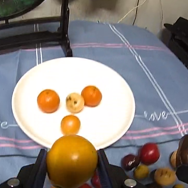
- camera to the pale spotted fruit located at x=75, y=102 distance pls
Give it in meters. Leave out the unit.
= 0.305
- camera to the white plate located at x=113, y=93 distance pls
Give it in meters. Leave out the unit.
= 0.358
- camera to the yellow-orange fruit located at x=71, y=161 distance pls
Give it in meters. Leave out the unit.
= 0.099
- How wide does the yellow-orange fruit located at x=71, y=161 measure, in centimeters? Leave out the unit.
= 3.8
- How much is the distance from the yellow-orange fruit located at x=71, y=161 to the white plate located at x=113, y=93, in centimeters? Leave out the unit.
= 28.7
